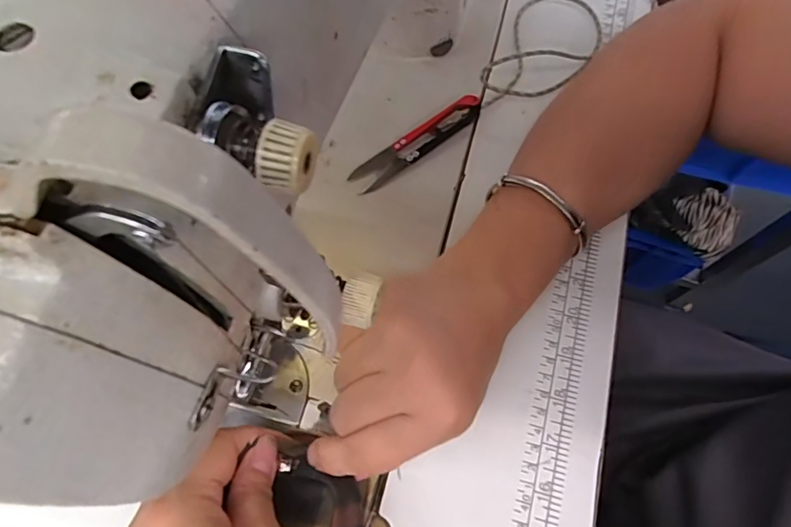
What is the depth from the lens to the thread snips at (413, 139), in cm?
35.1
